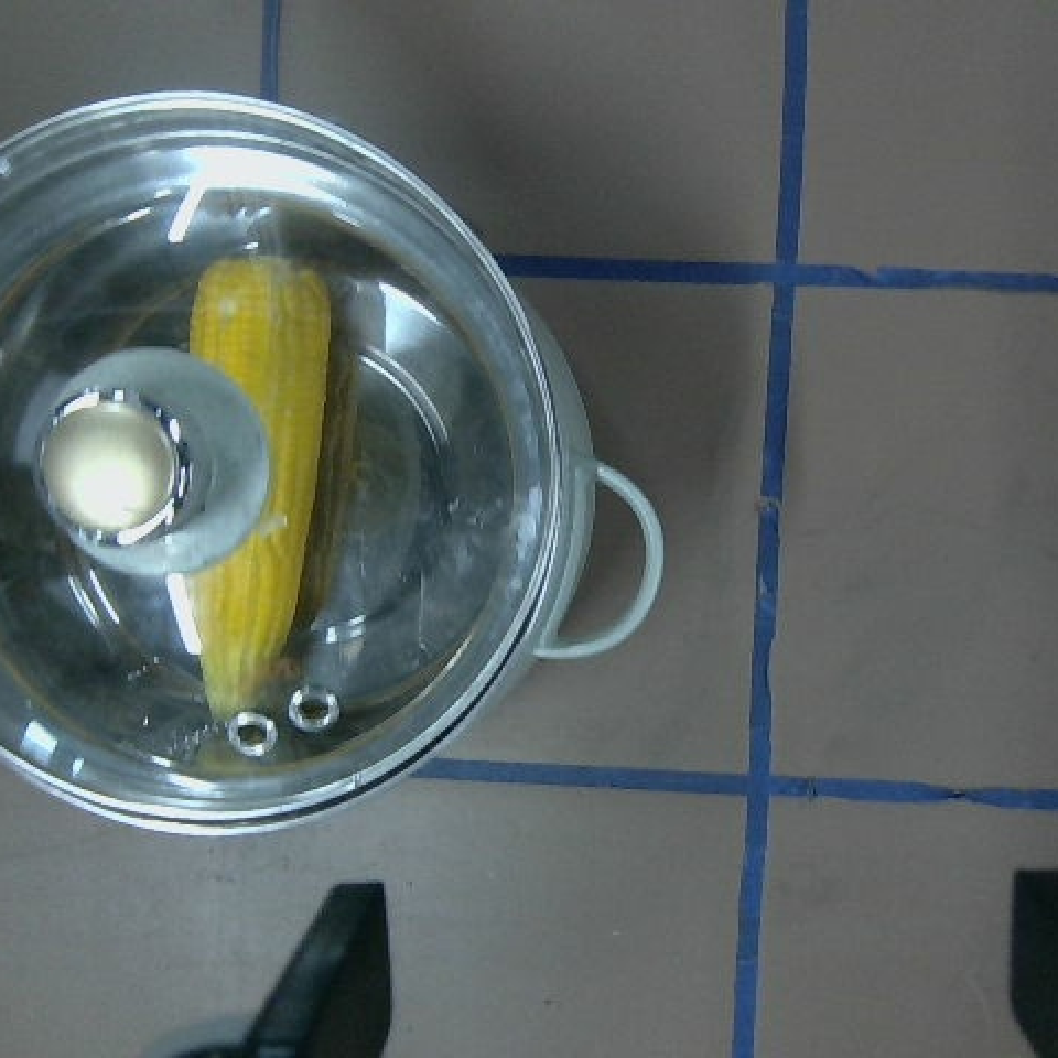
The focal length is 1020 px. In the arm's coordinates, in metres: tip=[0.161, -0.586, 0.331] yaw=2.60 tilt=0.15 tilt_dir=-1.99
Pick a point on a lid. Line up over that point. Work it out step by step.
Lid: pixel (232, 430)
Where the gripper would land: (663, 685)
Error right in the image: about -0.137 m
Error up in the image: about 0.101 m
Image right, in the arm's axes = (cos(yaw), sin(yaw)) = (cos(2.60), sin(2.60)) = (-0.857, 0.516)
Image up, in the arm's axes = (-sin(yaw), cos(yaw)) = (-0.516, -0.857)
Move = error right * image right + error up * image up = -0.137 * (-0.857, 0.516) + 0.101 * (-0.516, -0.857) = (0.065, -0.157) m
Goal = tip + move = (0.161, -0.586) + (0.065, -0.157) = (0.226, -0.743) m
Distance to move = sqrt(0.065^2 + (-0.157)^2) = 0.170 m
Lined up already (within 0.02 m)? 0.170 >= 0.02, so no
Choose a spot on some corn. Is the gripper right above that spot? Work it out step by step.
Corn: pixel (263, 307)
Where the gripper would land: (663, 685)
Error right in the image: about -0.149 m
Error up in the image: about 0.157 m
Image right, in the arm's axes = (cos(yaw), sin(yaw)) = (cos(2.60), sin(2.60)) = (-0.857, 0.516)
Image up, in the arm's axes = (-sin(yaw), cos(yaw)) = (-0.516, -0.857)
Move = error right * image right + error up * image up = -0.149 * (-0.857, 0.516) + 0.157 * (-0.516, -0.857) = (0.047, -0.211) m
Goal = tip + move = (0.161, -0.586) + (0.047, -0.211) = (0.208, -0.797) m
Distance to move = sqrt(0.047^2 + (-0.211)^2) = 0.216 m
Lined up (within 0.02 m)? 0.216 >= 0.02, so no
